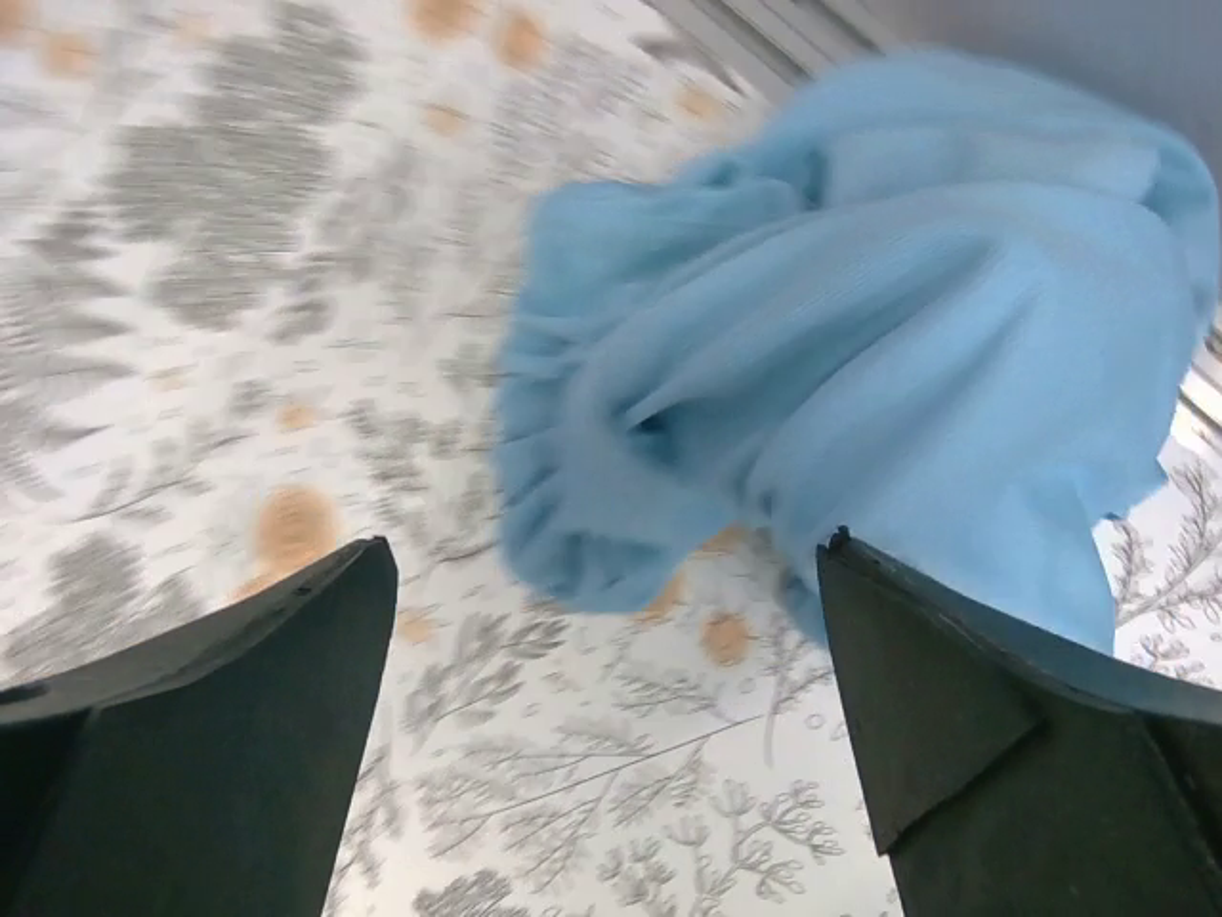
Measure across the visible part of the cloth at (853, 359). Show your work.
Real size ≈ 20.5 cm
Endpoints: (813, 635), (898, 53)
Size in pixels = √((898 - 813)² + (635 - 53)²) = 588 px
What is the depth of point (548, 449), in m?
0.252
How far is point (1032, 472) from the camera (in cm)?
18.9
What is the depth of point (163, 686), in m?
0.076
